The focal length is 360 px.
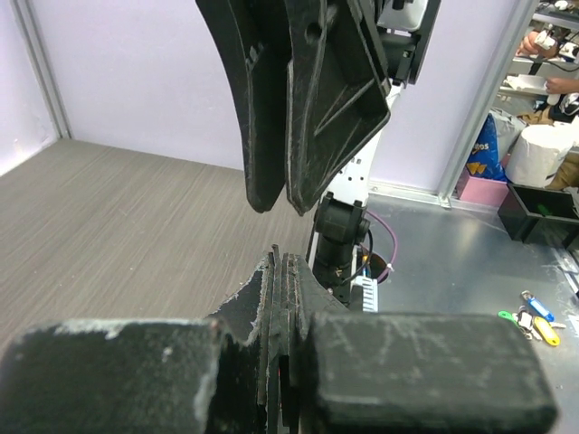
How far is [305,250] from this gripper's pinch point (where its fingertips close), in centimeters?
54.1

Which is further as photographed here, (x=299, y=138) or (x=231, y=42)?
(x=231, y=42)

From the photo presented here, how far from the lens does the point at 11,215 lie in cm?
68.5

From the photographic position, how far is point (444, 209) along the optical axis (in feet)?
2.756

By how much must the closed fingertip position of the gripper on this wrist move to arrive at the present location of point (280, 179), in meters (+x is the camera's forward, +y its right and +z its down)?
(0.051, -0.002, -0.040)

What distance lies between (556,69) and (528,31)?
104 mm

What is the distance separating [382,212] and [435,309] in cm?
26.9

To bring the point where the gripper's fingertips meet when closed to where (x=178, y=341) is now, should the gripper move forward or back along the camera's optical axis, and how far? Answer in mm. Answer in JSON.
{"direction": "back", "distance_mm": 117}

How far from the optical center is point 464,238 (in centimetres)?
76.1

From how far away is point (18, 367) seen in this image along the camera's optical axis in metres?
0.031

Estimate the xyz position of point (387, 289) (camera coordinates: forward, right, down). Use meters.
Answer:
(0.629, 0.172, 0.126)

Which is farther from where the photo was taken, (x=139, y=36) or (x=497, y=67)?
(x=139, y=36)

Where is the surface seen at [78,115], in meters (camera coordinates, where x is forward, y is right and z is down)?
(0.910, -0.549, -0.268)

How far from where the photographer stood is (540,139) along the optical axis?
2.498ft

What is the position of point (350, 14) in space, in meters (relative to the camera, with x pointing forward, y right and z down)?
(0.162, 0.028, -0.094)

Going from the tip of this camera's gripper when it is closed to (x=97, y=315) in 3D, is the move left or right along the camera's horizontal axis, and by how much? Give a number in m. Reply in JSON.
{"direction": "left", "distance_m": 0.289}

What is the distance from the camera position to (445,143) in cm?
80.3

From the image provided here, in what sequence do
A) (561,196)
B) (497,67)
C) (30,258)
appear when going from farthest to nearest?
1. (561,196)
2. (497,67)
3. (30,258)

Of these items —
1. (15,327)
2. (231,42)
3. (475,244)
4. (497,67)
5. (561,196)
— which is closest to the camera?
(231,42)

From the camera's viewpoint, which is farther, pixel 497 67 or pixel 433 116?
pixel 433 116

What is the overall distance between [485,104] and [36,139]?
1050 millimetres

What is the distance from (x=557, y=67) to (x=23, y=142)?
4.057ft

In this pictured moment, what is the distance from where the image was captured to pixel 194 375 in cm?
3.1

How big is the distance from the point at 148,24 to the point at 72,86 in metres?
0.276

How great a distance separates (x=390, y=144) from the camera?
82.6 centimetres

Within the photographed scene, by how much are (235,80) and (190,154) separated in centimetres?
77.4

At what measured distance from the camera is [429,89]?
0.736 m
